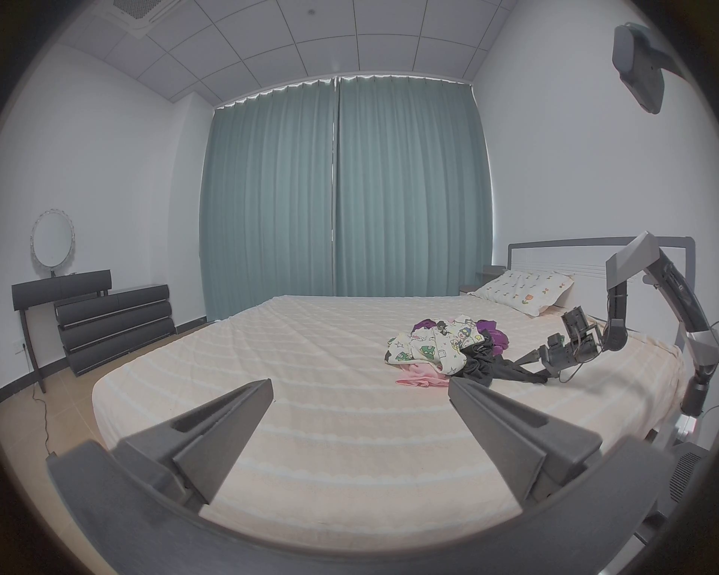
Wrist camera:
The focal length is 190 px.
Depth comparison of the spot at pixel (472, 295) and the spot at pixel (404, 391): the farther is the spot at pixel (472, 295).
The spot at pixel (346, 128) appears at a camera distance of 167 cm.
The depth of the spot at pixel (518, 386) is 36 cm.
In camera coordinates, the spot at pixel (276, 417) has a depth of 31 cm.
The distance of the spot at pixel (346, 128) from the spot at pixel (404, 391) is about 227 cm.
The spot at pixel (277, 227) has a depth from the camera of 184 cm.
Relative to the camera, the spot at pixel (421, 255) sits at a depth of 180 cm.
